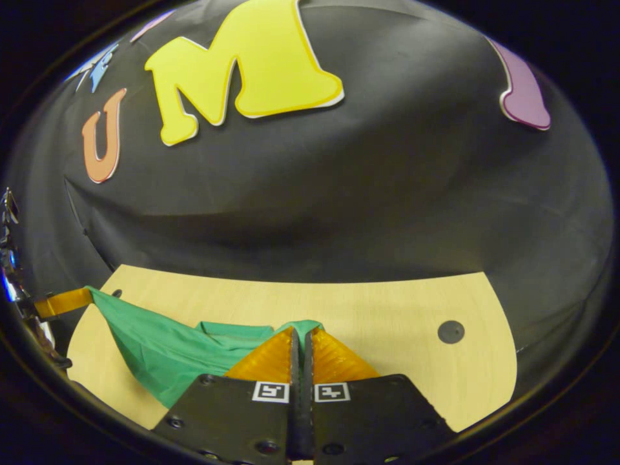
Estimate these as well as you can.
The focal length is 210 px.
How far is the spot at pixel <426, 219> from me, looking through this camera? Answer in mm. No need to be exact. 304 mm
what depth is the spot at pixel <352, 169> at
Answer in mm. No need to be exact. 274 mm
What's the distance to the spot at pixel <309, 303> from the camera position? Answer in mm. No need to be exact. 375 mm
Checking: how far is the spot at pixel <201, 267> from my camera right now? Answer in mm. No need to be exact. 523 mm
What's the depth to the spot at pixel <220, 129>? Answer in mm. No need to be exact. 262 mm
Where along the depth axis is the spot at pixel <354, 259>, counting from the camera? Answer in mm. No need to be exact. 398 mm
